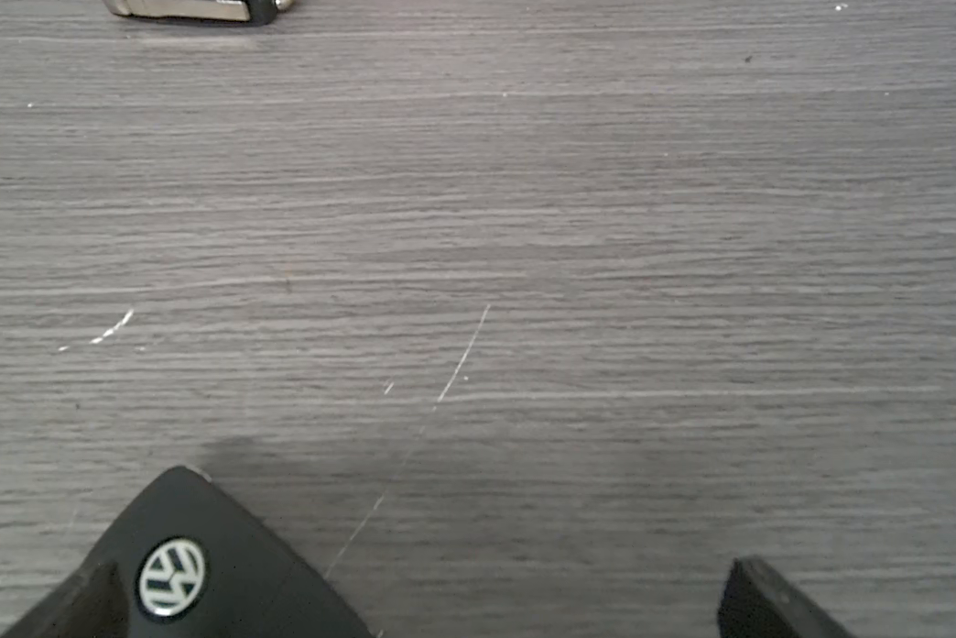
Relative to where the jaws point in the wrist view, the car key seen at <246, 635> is 25 millimetres down.
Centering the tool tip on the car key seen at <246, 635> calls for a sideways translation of 37 millimetres to the left.
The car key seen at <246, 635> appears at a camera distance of 114 millimetres.
